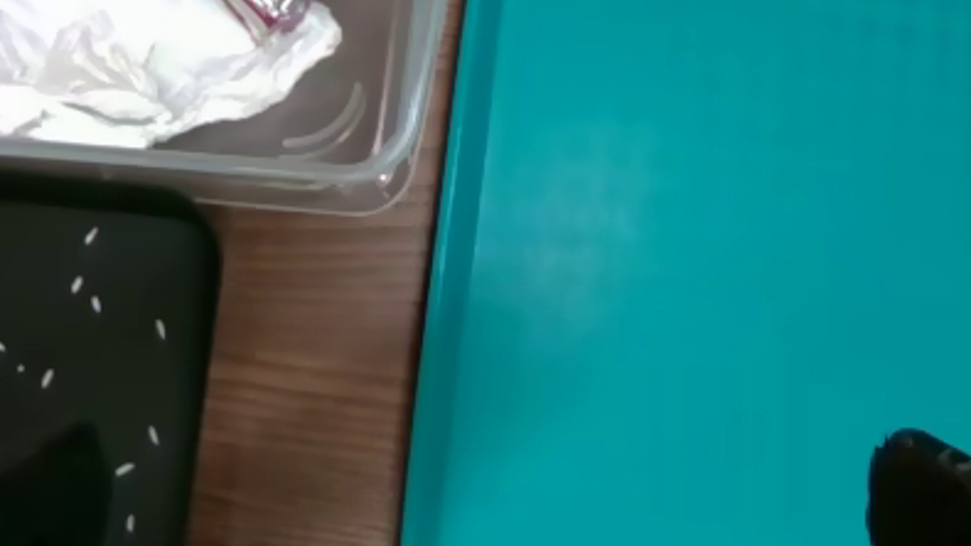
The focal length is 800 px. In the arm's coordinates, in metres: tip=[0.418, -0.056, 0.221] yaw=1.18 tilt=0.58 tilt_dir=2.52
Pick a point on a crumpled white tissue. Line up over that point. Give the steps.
Crumpled white tissue: pixel (28, 6)
Spot straight below the gripper: (404, 324)
Offset right in the picture: about -0.137 m
Offset up in the picture: about 0.113 m
Picture right, in the arm's axes = (cos(yaw), sin(yaw)) = (cos(1.18), sin(1.18)) = (0.381, 0.925)
Picture up, in the arm's axes = (-sin(yaw), cos(yaw)) = (-0.925, 0.381)
Move = offset right * picture right + offset up * picture up = -0.137 * (0.381, 0.925) + 0.113 * (-0.925, 0.381) = (-0.157, -0.084) m
Goal = tip + move = (0.418, -0.056) + (-0.157, -0.084) = (0.261, -0.140) m
Distance to move = sqrt((-0.157)^2 + (-0.084)^2) = 0.178 m
Lined up to begin with (within 0.02 m)? 0.178 >= 0.02, so no
